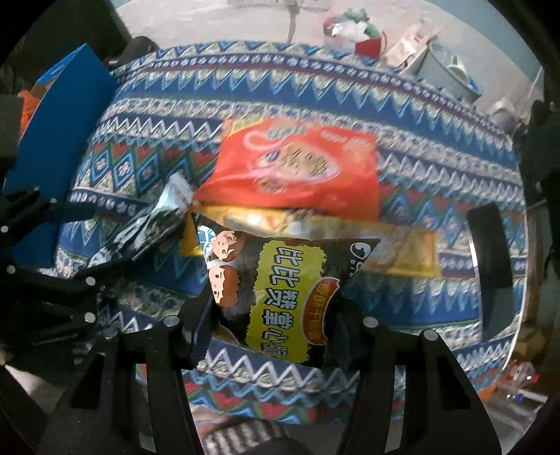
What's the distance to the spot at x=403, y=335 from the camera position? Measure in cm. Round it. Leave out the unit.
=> 7
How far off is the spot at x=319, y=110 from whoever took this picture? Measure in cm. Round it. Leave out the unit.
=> 20
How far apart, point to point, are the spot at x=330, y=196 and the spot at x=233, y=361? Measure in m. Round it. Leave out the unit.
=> 0.14
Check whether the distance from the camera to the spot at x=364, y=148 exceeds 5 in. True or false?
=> True
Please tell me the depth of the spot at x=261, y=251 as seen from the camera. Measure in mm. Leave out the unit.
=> 92
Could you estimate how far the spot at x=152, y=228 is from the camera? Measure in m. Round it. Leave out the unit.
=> 0.16
